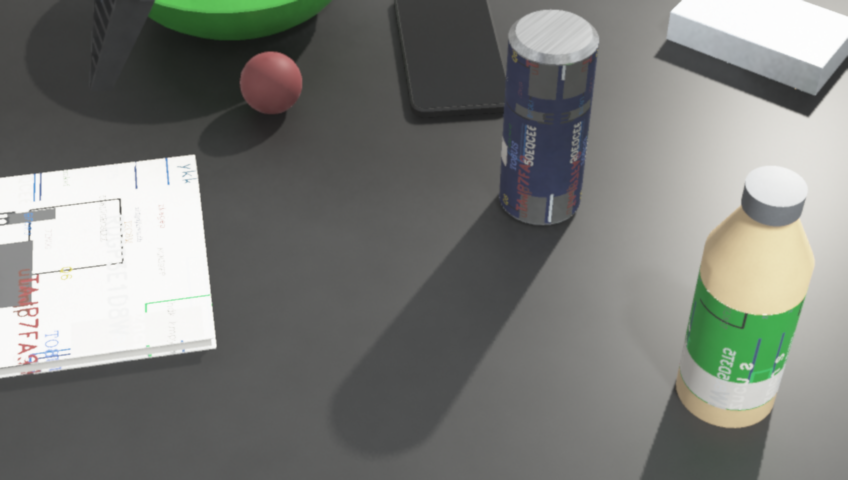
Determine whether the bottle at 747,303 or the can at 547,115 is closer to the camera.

The bottle, I think.

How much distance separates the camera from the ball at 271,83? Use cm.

It's roughly 90.1 cm from the lens.

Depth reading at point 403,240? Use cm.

The camera is 84.0 cm from point 403,240.

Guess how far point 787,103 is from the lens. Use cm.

I'd estimate 94.3 cm.

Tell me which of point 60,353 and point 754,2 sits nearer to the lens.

Point 60,353 is the nearer one.

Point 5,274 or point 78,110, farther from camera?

point 78,110

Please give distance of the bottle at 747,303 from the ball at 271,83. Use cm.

Roughly 38.1 cm.

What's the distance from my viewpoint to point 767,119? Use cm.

Maybe 93.0 cm.

